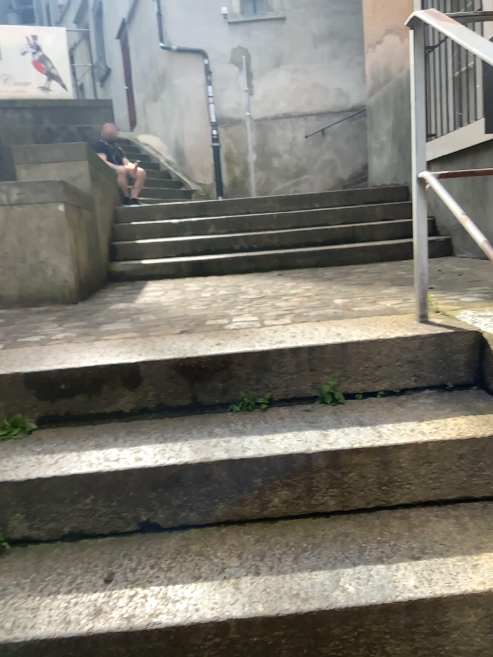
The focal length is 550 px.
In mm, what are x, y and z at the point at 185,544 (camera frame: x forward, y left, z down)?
(1237, 136, 500)

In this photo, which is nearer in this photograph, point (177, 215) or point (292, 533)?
point (292, 533)

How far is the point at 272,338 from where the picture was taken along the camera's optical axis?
1617mm

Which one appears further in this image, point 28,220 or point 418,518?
point 28,220

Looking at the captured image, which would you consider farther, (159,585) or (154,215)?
(154,215)

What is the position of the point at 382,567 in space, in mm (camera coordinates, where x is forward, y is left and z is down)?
(1106, -275, 493)

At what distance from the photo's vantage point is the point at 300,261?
432 centimetres

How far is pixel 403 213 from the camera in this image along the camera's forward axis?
4.75m

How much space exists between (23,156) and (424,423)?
134 inches

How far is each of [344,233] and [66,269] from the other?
2.47 metres

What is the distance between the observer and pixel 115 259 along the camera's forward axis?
14.4 feet

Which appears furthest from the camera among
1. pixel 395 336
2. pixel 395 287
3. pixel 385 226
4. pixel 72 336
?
pixel 385 226

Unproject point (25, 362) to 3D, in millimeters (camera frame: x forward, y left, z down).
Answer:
(1594, 635, 117)

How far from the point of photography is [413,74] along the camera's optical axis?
1683mm

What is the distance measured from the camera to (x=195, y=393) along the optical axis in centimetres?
158

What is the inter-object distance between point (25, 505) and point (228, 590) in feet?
1.74

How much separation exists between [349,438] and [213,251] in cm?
335

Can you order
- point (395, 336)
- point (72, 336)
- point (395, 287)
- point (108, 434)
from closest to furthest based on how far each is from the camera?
point (108, 434) < point (395, 336) < point (72, 336) < point (395, 287)

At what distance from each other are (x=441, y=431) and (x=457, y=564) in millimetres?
314

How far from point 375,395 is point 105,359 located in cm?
78

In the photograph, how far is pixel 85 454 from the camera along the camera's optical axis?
131cm

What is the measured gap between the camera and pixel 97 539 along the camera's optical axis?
4.20ft

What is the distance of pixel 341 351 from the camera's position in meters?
1.58
